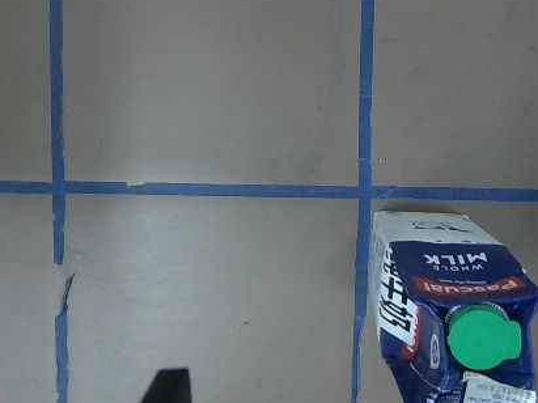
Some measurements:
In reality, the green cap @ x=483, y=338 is 0.03 m wide.
